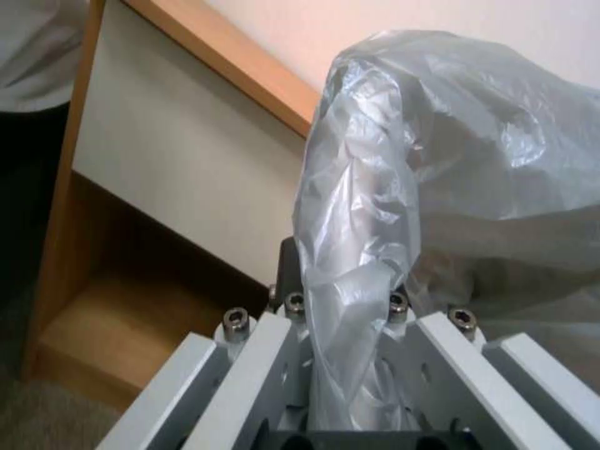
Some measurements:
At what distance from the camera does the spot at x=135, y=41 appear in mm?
284

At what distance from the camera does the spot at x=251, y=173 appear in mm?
328

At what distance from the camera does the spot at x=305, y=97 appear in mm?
405

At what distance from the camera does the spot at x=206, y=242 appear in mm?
354

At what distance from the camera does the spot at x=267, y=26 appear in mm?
586

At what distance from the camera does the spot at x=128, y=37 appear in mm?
282

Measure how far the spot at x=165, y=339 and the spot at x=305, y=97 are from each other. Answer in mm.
374

